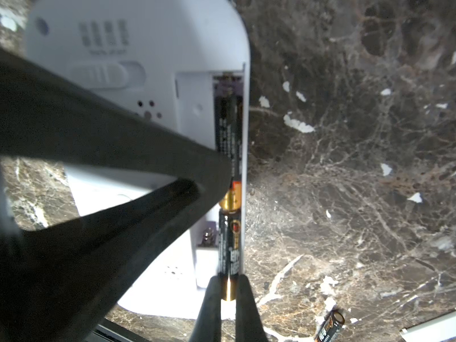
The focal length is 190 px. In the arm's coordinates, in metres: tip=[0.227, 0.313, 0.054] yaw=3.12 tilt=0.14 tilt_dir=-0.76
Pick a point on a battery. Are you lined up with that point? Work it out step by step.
Battery: pixel (230, 245)
Spot straight below the gripper: (233, 227)
Error right in the image ≈ 0.002 m
Error up in the image ≈ 0.022 m (as if seen from straight overhead; perspective puts the point's pixel below the landing spot)
Image right, in the arm's axes = (cos(yaw), sin(yaw)) = (cos(3.12), sin(3.12)) = (-1.000, 0.022)
Image up, in the arm's axes = (-sin(yaw), cos(yaw)) = (-0.022, -1.000)
Move = error right * image right + error up * image up = 0.002 * (-1.000, 0.022) + 0.022 * (-0.022, -1.000) = (-0.002, -0.022) m
Target = tip + move = (0.227, 0.313) + (-0.002, -0.022) = (0.225, 0.291) m
Distance to move = sqrt((-0.002)^2 + (-0.022)^2) = 0.022 m
Lined up (within 0.02 m)? 0.022 >= 0.02, so no
